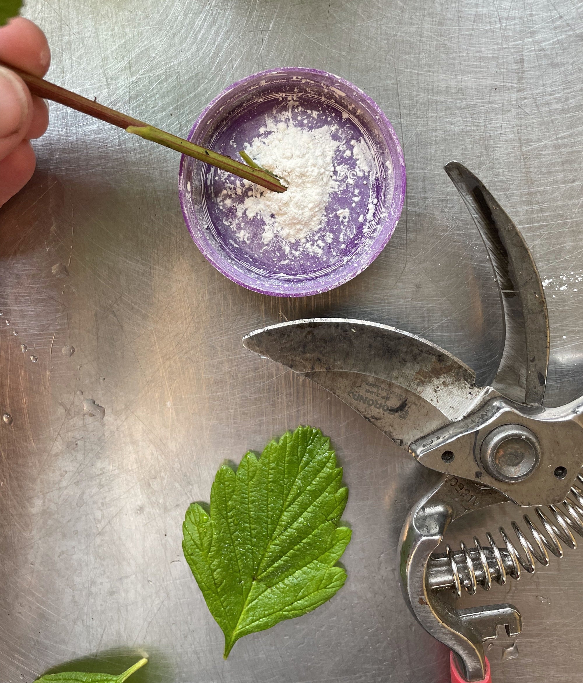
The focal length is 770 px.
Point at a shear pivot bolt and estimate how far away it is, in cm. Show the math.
Position in the image: (510, 453)
Edges: (481, 459), (540, 446)
Size in pixels = sqrt((540 - 481)^2 + (459 - 446)^2) = 60 px
True size ≈ 1.2 cm
Depth = focal length * true size / size in pixels = 770 * 1.2 / 60 = 15.4 cm
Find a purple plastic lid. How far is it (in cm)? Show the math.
Position in the image: (342, 209)
Edges: (248, 287), (342, 80)
Size in pixels = sqrt((342 - 248)^2 + (287 - 80)^2) = 227 px
True size ≈ 5.1 cm
Depth = focal length * true size / size in pixels = 770 * 5.1 / 227 = 17.3 cm
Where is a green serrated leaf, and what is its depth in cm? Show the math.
Position in the image: (270, 535)
Edges: (225, 658), (317, 431)
Size in pixels = sqrt((317 - 225)^2 + (658 - 431)^2) = 245 px
True size ≈ 5.8 cm
Depth = focal length * true size / size in pixels = 770 * 5.8 / 245 = 18.2 cm
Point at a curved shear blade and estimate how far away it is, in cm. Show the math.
Position in the image: (376, 371)
Edges: (255, 330), (474, 406)
Size in pixels = sqrt((474 - 255)^2 + (406 - 330)^2) = 232 px
True size ≈ 4.9 cm
Depth = focal length * true size / size in pixels = 770 * 4.9 / 232 = 16.3 cm
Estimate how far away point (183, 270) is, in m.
0.18
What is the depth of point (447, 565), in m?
0.17
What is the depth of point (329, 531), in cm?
18.3
